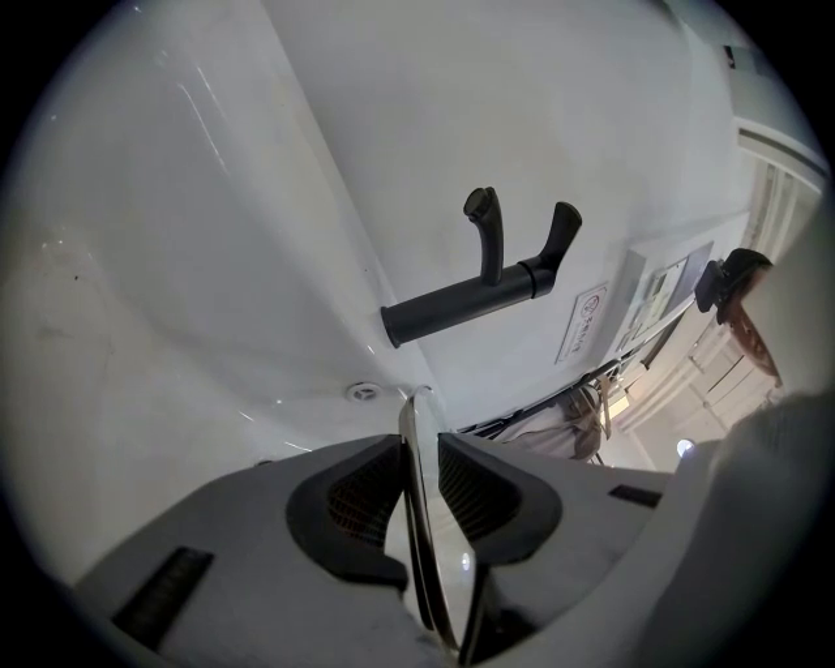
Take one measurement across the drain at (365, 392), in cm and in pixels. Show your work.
Actual span ≈ 2.9 cm
Endpoints: (346, 392), (380, 392)
Apparent span = 380 - 346 = 34 px
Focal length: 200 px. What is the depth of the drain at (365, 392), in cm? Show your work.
Distance from the camera = focal length * actual span / apparent span = 200 * 2.9 / 34 = 17.1 cm
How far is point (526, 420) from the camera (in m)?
0.767
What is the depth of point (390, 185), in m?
0.176
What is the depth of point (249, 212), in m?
0.062
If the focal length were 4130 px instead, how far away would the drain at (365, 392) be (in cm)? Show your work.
Distance from the camera = focal length * actual span / apparent span = 4130 * 2.9 / 34 = 352.3 cm
